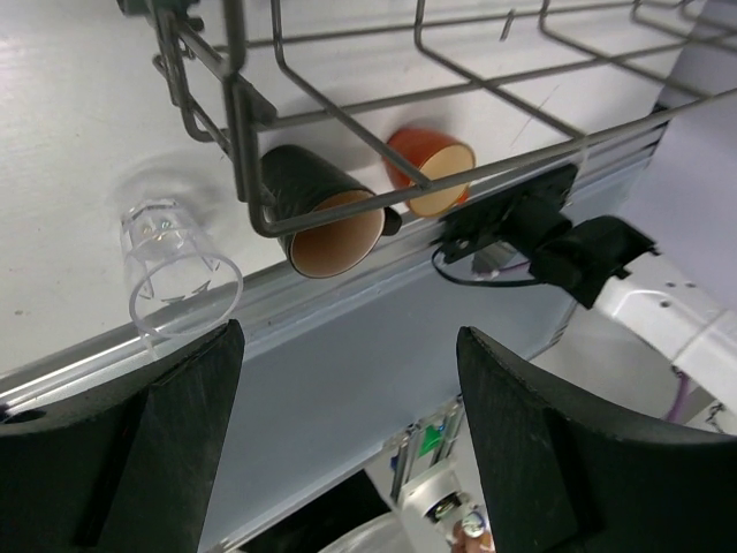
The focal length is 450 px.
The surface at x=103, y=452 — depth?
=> About 7.3 cm from the camera.
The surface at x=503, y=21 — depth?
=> About 34.6 cm from the camera.
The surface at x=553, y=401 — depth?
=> About 8.4 cm from the camera.
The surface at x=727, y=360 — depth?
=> About 35.3 cm from the camera.
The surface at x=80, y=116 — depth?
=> About 23.3 cm from the camera.
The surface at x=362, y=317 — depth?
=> About 50.5 cm from the camera.
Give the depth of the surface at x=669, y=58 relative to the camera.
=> It's about 51.4 cm away.
